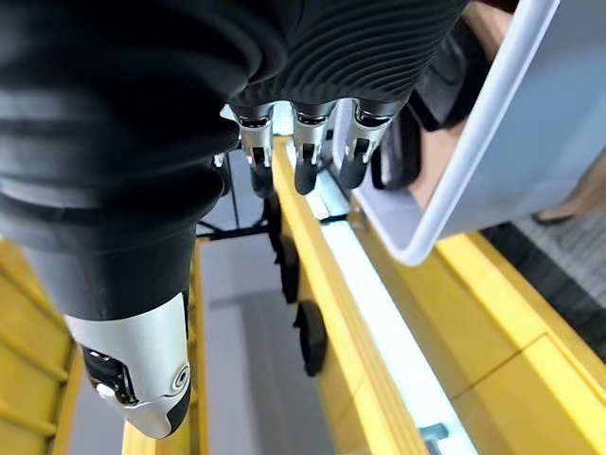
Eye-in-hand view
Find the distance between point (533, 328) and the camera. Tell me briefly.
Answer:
Point (533, 328) appears at a camera distance of 536 millimetres.
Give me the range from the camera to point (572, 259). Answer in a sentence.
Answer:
As far as I can tell, point (572, 259) is 607 millimetres from the camera.
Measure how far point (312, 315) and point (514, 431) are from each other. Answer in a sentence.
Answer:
The direct distance between point (312, 315) and point (514, 431) works out to 461 millimetres.
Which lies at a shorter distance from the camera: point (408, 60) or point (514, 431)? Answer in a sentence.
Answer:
Comparing point (408, 60) with point (514, 431), the nearer to the camera is point (408, 60).
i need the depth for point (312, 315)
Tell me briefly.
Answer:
Point (312, 315) has a depth from the camera of 660 millimetres.
